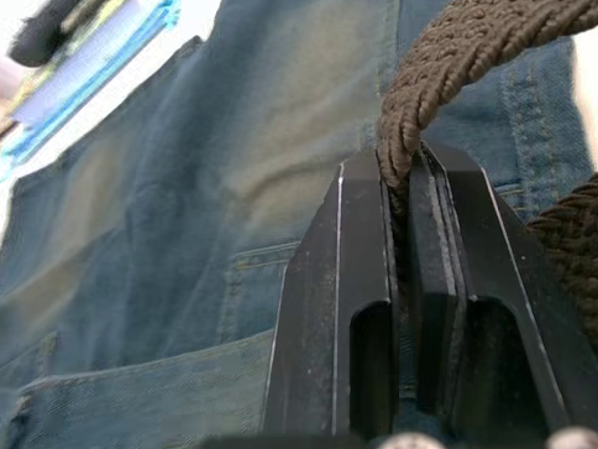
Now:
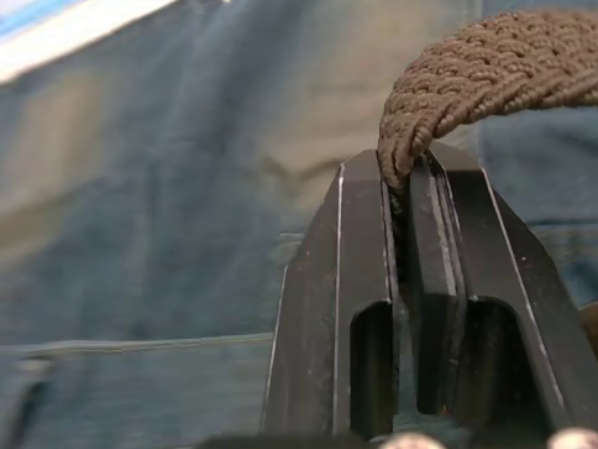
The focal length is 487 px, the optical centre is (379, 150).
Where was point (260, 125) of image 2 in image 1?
[220, 157]
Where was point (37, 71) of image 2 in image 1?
[75, 149]
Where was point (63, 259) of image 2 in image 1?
[84, 307]
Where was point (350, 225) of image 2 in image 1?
on the gripper
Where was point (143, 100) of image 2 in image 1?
[143, 156]
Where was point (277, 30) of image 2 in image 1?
[236, 67]
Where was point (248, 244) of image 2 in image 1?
[209, 267]
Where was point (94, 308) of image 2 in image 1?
[101, 346]
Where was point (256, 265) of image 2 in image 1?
[214, 286]
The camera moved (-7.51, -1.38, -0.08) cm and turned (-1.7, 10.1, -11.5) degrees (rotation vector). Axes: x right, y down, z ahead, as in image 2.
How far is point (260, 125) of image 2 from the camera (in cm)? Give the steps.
Same point in image 1: (220, 157)
Lens distortion: small
Without the rotation = (220, 157) rotated by (1.7, -10.1, 11.5) degrees = (122, 99)
Parallax in x = 122 - 260 = -138 px
Pixels from centre = 122 - 379 = -257 px
Depth = (focal length * move right - pixels from centre * move ahead) / parallax = (487 * (-7.51) - (-257) * (-0.08)) / (-138) = (-3657.37 - 20.56) / (-138) = -3677.93 / (-138) = 26.7 cm
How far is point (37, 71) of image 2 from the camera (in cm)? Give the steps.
Same point in image 1: (75, 149)
Lens distortion: small
Without the rotation = (75, 149) rotated by (1.7, -10.1, 11.5) degrees = (-52, 55)
Parallax in x = -52 - 37 = -89 px
Pixels from centre = -52 - 379 = -431 px
Depth = (focal length * move right - pixels from centre * move ahead) / parallax = (487 * (-7.51) - (-431) * (-0.08)) / (-89) = (-3657.37 - 34.48) / (-89) = -3691.85 / (-89) = 41.5 cm
